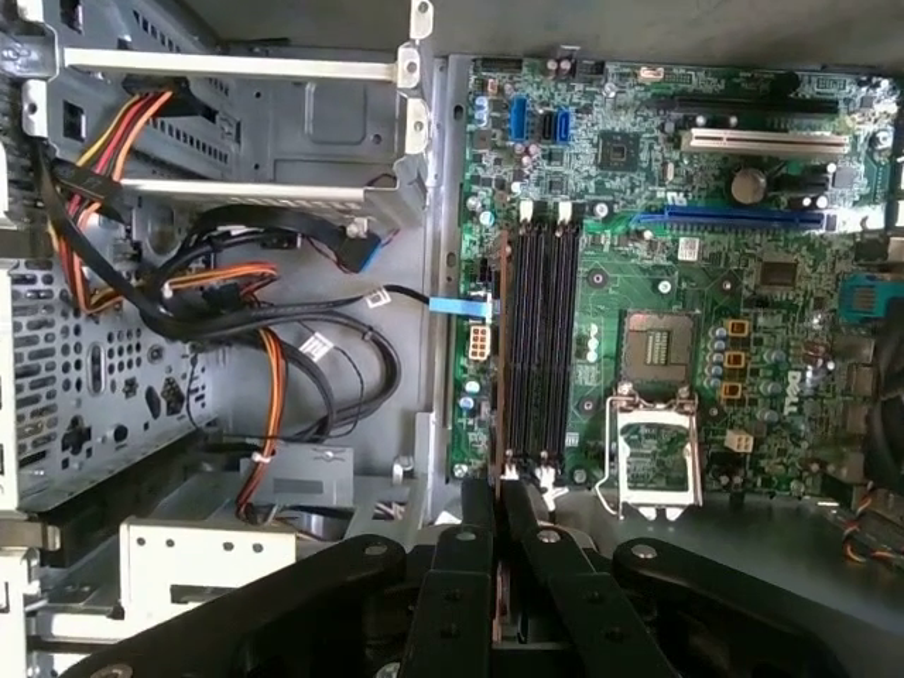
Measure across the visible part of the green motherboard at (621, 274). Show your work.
Physical size ≈ 22.5 cm
Opposite edges: (460, 265), (844, 287)
Size in pixels = √((844 - 460)² + (287 - 265)²) = 385 px
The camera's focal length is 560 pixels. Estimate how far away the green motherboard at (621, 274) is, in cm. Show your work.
Depth = focal length × physical size / size in pixels = 560 × 22.5 / 385 = 32.7 cm
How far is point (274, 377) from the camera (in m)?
0.285
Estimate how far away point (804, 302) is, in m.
0.325
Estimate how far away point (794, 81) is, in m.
0.305
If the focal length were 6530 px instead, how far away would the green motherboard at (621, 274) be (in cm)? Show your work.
Depth = focal length × physical size / size in pixels = 6530 × 22.5 / 385 = 381.6 cm
